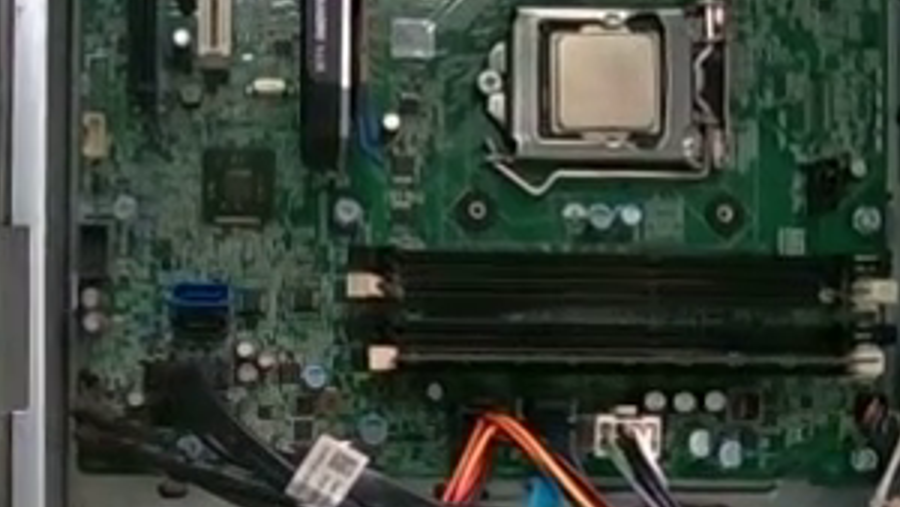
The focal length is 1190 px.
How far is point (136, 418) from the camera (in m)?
0.347
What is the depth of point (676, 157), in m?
0.353
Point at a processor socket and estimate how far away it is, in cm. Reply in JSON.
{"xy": [604, 91], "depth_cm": 35.1}
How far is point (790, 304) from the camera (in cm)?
35.1
